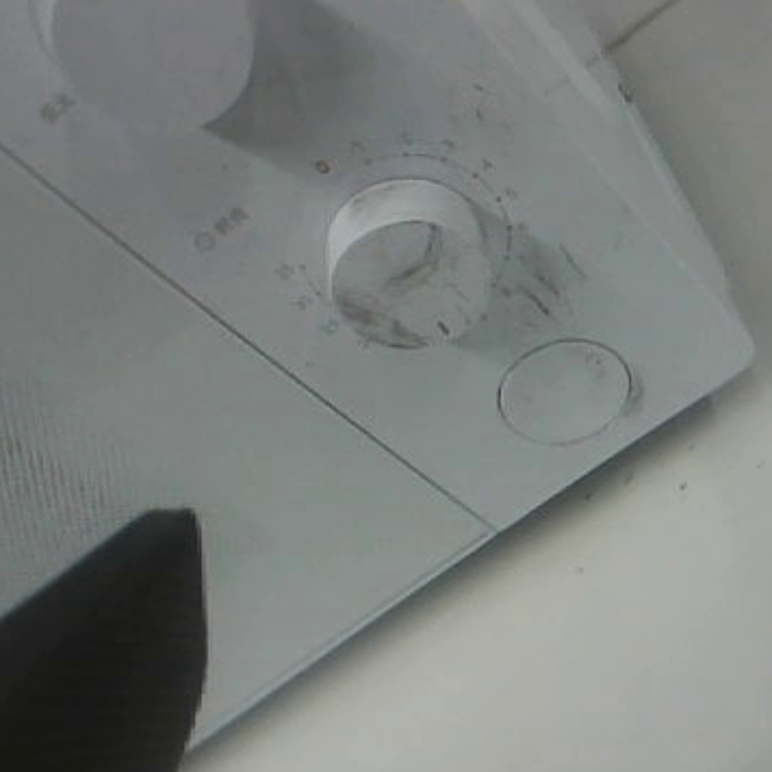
After rotating the image 180 degrees, does the round button at pixel 564,391 appear to the left of the dial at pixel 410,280? yes
Sliding the round button at pixel 564,391 away from the dial? Push it right or left, as the camera sees it? right
